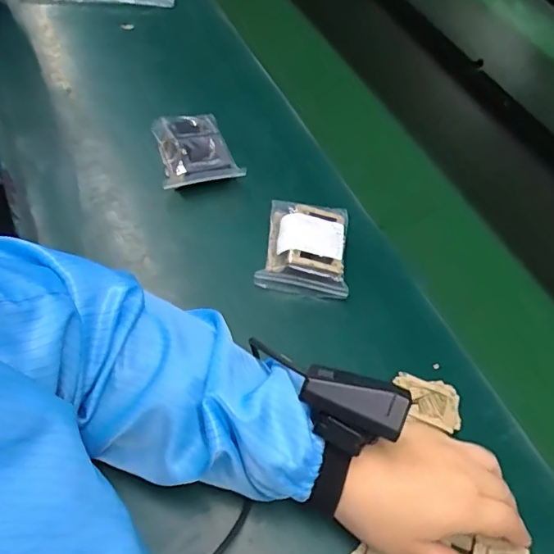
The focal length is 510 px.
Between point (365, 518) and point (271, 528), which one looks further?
point (271, 528)

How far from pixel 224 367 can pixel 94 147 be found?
41.0 cm

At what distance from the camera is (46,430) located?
0.232 metres

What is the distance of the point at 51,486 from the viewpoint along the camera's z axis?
8.88 inches

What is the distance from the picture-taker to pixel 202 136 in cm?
57.6

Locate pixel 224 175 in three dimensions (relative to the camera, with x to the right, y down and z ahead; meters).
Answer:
(-0.058, -0.112, 0.561)

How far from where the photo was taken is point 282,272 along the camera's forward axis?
0.493 meters

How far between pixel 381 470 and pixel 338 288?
191 millimetres

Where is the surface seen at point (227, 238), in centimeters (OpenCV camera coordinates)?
(-5.1, -3.9, 52.6)

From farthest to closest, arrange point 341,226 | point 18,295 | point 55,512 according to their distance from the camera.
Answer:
point 341,226, point 18,295, point 55,512

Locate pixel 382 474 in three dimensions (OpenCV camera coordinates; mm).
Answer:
(70, 131, 337)

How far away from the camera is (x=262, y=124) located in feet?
1.975

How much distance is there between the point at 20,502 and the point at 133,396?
0.139m

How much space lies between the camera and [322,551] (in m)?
0.377

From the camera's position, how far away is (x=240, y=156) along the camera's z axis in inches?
22.82

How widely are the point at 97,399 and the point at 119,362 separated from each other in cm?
2.9

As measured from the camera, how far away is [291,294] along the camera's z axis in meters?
0.499

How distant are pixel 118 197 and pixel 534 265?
1.713ft

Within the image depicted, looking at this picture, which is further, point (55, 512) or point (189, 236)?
point (189, 236)

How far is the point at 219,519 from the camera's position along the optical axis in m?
0.380

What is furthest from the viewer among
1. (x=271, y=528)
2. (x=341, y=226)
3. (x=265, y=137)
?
(x=265, y=137)

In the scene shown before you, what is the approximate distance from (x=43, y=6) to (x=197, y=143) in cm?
46.8

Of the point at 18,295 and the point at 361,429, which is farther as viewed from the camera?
the point at 361,429
